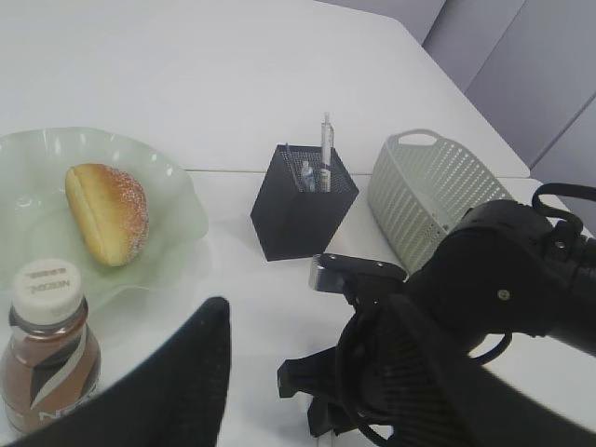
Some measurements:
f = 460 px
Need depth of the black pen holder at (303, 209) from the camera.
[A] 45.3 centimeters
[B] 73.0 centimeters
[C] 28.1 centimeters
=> A
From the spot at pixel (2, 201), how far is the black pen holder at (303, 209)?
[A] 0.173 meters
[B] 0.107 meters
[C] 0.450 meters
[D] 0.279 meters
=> D
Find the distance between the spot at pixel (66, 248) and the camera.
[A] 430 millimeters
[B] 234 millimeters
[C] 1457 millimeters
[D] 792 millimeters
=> A
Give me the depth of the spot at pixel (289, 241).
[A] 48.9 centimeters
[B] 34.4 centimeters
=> A
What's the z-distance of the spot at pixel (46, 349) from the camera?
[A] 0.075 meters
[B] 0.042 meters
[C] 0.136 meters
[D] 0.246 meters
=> D
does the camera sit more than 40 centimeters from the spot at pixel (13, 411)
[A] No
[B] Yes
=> A
